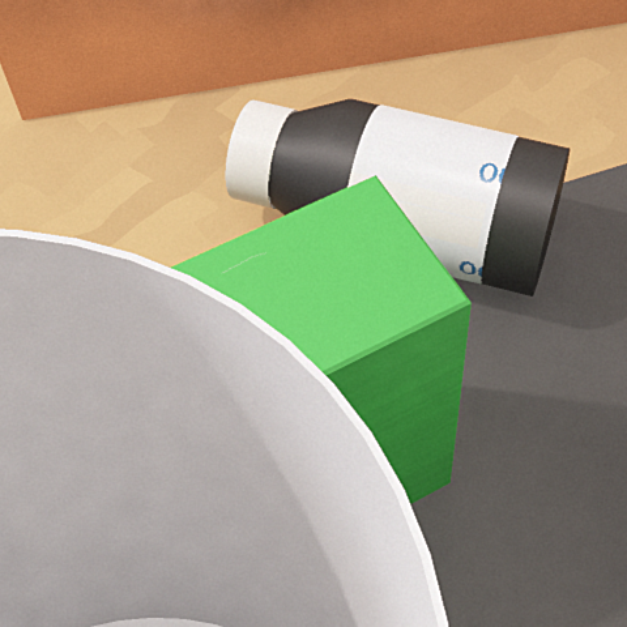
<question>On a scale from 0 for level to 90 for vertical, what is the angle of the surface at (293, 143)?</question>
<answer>32 deg</answer>
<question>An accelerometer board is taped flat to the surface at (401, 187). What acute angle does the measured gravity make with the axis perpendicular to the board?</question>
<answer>38 deg</answer>
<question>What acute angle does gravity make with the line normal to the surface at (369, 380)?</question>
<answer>90 deg</answer>
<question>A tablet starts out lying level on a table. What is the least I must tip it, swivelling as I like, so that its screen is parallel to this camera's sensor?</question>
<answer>33 deg</answer>
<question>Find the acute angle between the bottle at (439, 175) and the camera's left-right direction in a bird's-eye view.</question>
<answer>19 deg</answer>
